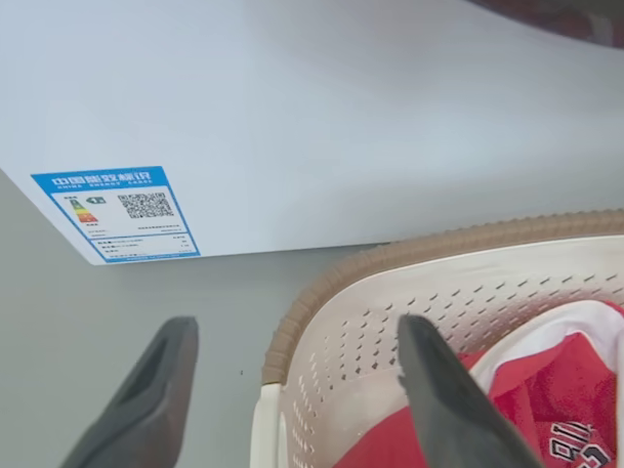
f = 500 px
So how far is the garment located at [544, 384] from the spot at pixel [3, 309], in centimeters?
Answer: 38.5
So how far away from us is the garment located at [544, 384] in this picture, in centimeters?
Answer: 28.5
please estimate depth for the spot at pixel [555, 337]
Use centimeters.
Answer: 27.9
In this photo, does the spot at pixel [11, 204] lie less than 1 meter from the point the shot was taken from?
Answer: yes
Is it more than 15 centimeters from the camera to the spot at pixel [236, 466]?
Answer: yes
